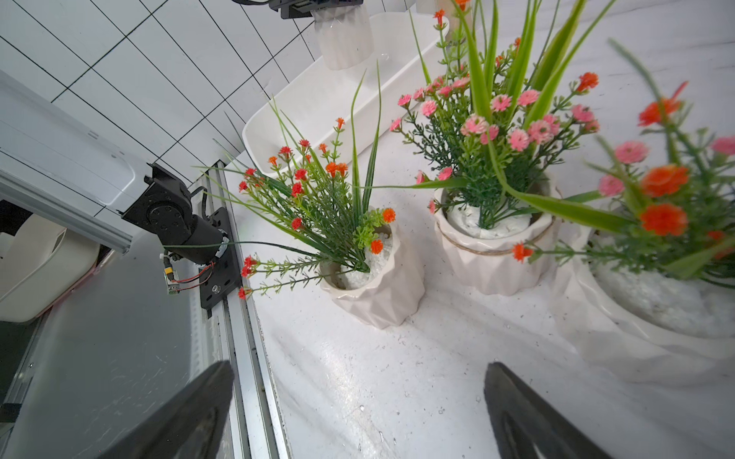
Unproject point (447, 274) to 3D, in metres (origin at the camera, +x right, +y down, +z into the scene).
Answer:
(0.091, 0.042, 0.258)

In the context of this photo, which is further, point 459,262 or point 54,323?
point 54,323

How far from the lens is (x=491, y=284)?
212mm

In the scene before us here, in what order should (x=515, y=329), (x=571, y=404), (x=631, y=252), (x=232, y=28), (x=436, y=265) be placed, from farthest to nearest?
(x=232, y=28)
(x=436, y=265)
(x=515, y=329)
(x=571, y=404)
(x=631, y=252)

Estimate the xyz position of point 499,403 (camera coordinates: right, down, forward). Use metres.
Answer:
(0.048, 0.055, 0.087)

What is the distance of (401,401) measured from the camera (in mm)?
219

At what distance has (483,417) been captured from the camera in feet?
0.627

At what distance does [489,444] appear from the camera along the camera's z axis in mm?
183

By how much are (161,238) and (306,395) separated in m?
0.276

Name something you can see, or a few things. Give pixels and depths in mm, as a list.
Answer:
- upright potted gypsophila (343, 37): 391 mm

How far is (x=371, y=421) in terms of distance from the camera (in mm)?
222

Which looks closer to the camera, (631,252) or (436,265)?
(631,252)

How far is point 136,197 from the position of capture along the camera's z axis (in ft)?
1.047

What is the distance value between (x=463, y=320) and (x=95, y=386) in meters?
0.568

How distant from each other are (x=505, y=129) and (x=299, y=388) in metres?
0.277

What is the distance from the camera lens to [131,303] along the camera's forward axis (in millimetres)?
490

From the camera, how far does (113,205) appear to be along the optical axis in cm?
31.1

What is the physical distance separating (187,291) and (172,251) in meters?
0.084
